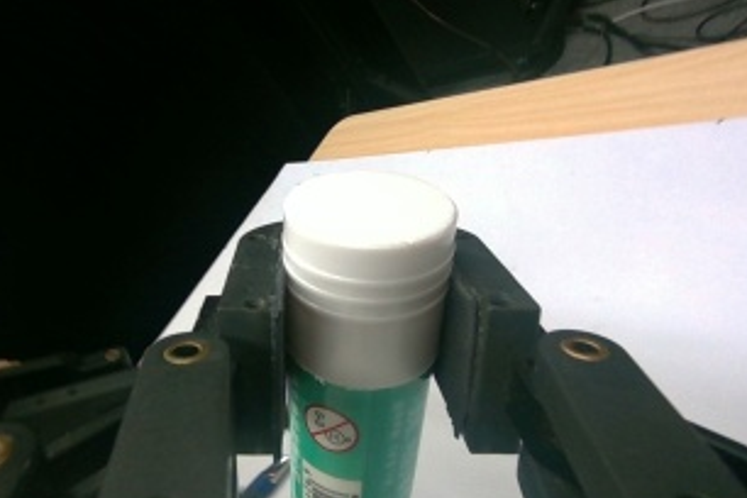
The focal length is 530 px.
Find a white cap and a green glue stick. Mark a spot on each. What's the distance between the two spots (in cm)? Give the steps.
White cap: pixel (372, 247), depth ≈ 7.5 cm
Green glue stick: pixel (355, 457), depth ≈ 9.1 cm
Offset across the image ≈ 3.7 cm
Depth offset = 9.1 - 7.5 = 1.6 cm
Total distance = sqrt(offset across the image^2 + depth offset^2) = sqrt(3.7^2 + 1.6^2) = 4.0 cm
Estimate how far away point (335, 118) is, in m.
1.55
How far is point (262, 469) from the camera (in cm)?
32.3
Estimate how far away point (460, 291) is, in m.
0.08
